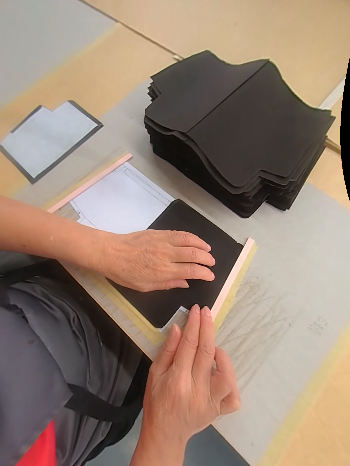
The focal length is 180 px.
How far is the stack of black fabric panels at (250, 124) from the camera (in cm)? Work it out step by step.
Endpoints: (153, 74), (303, 185)
Actual size ≈ 29.8 cm
Apparent size = sqrt((303 - 153)^2 + (185 - 74)^2) = 187 px
Depth = focal length * actual size / apparent size = 180 * 29.8 / 187 = 28.7 cm
